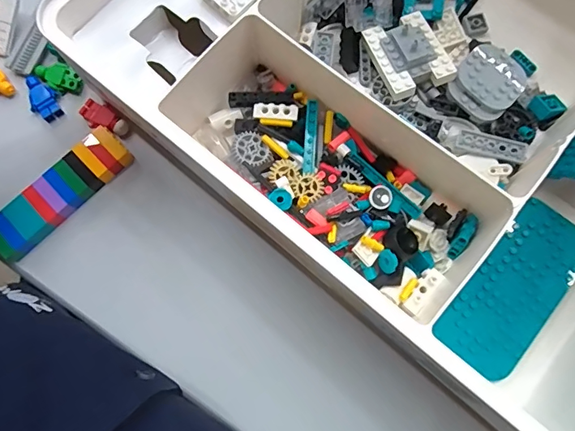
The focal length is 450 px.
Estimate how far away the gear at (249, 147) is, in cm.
31.8
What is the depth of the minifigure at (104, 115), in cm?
35.6
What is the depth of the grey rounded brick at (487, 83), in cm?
33.8
